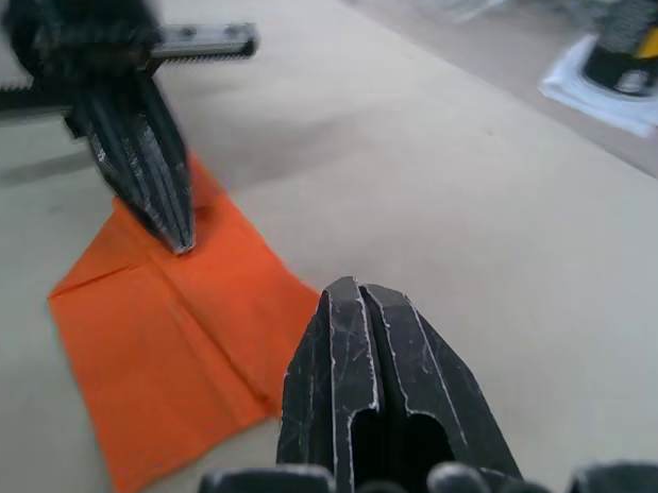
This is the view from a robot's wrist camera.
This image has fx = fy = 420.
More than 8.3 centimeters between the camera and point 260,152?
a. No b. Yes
b
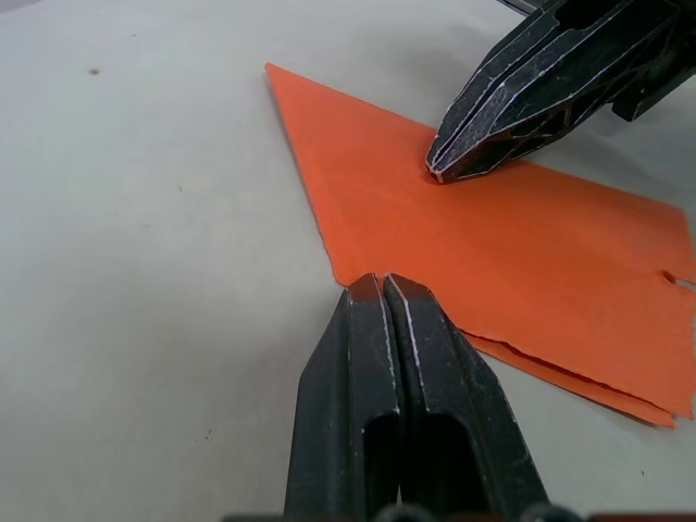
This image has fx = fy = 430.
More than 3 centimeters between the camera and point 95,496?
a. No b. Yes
b
